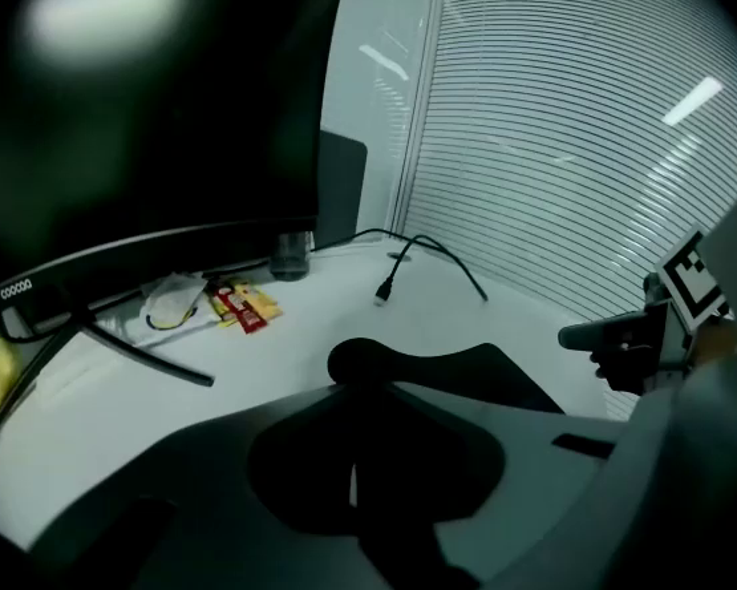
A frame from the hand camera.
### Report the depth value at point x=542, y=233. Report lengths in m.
around 0.386 meters

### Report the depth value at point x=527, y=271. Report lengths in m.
around 0.438 meters

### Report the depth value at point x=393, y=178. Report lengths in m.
around 0.561 meters

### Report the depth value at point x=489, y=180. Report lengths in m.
around 0.433 meters

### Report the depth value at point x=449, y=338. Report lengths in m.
around 0.253 meters

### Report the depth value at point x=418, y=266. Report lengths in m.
around 0.463 meters

